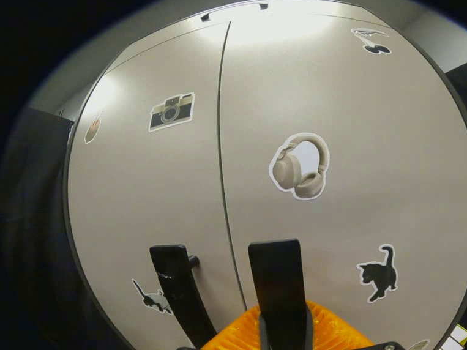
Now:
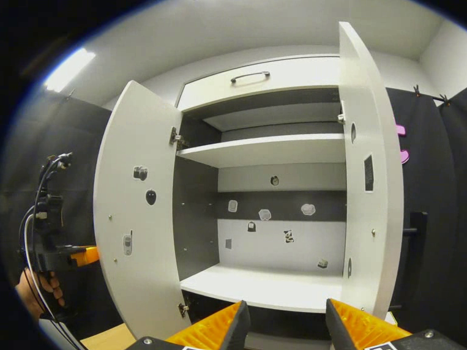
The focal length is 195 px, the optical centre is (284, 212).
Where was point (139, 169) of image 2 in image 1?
out of view
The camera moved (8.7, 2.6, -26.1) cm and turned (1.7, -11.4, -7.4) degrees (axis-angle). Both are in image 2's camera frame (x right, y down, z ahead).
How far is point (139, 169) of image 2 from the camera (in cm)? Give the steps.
In image 1: out of view, so can't triangulate
Depth ≈ 34.9 cm
